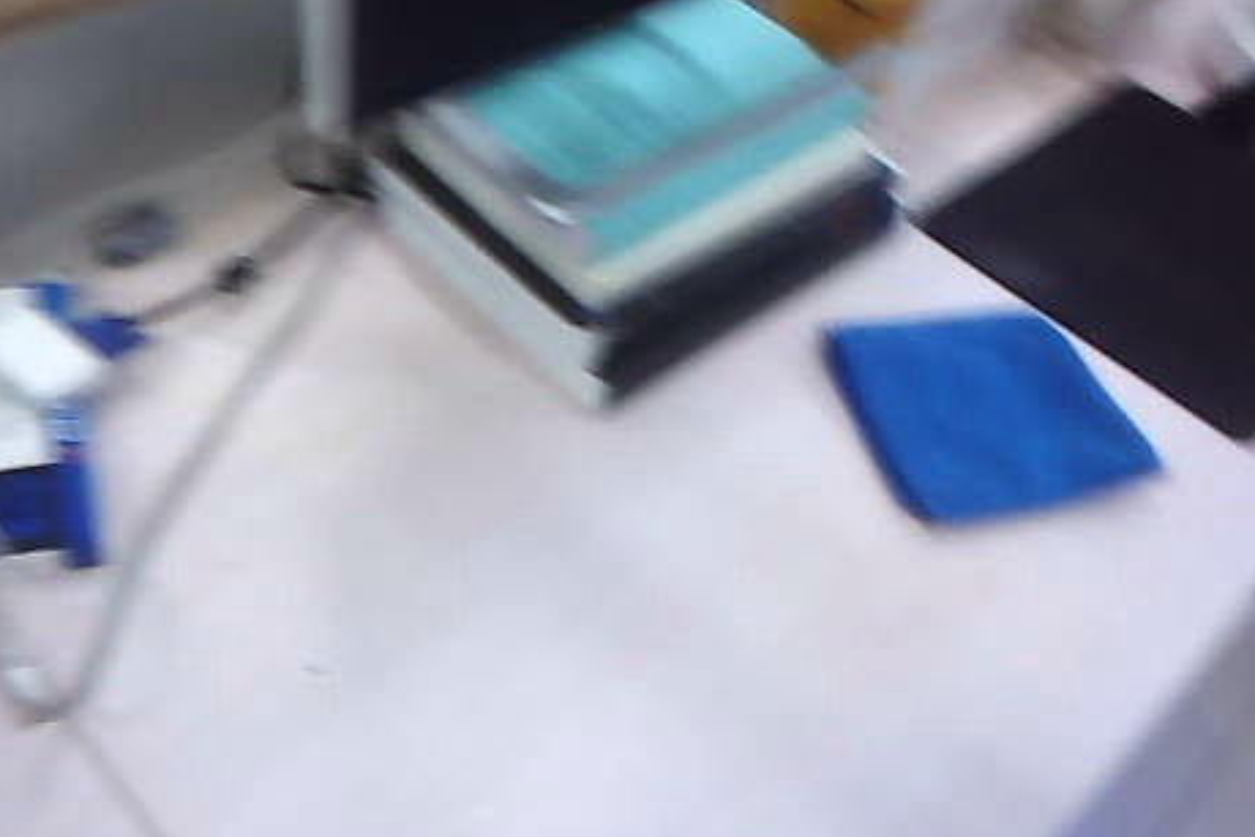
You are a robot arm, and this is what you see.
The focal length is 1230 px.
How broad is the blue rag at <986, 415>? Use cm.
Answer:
Around 16.5 centimeters
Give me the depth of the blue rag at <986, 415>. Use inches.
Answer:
Around 29.8 inches
